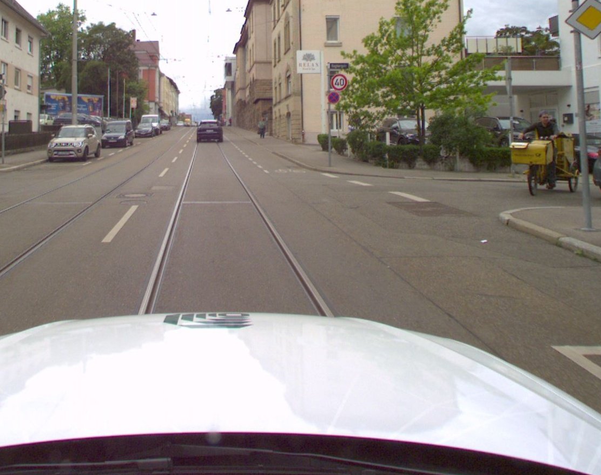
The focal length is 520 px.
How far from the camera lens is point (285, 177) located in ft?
49.8

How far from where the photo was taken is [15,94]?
3174 cm

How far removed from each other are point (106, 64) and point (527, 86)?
170 ft

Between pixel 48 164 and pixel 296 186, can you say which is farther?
pixel 48 164

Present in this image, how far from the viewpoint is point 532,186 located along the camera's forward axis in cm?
1192

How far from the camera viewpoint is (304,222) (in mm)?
8031

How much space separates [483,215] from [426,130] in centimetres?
1272

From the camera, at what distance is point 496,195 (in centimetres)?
1173

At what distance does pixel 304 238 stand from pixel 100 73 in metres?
64.1

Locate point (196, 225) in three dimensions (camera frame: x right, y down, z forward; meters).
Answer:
(-1.58, -0.16, 7.86)

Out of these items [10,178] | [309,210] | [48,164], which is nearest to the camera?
[309,210]

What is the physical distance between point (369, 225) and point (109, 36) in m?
67.0

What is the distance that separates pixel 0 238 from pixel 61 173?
10.3 m

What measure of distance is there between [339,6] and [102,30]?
43.6 m

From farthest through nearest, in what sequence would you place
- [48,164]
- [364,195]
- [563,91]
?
[563,91], [48,164], [364,195]

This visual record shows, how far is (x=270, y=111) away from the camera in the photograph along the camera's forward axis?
154 ft

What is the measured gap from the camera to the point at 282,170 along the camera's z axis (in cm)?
1769

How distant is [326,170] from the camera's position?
58.0 ft

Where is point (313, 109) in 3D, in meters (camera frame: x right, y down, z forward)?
(0.80, -8.29, 34.60)

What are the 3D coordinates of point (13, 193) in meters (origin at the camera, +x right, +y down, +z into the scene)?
(-6.30, -0.82, 10.72)

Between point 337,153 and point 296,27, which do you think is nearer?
point 337,153

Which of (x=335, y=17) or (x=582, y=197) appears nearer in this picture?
(x=582, y=197)

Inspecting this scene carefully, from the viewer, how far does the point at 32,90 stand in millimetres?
35155
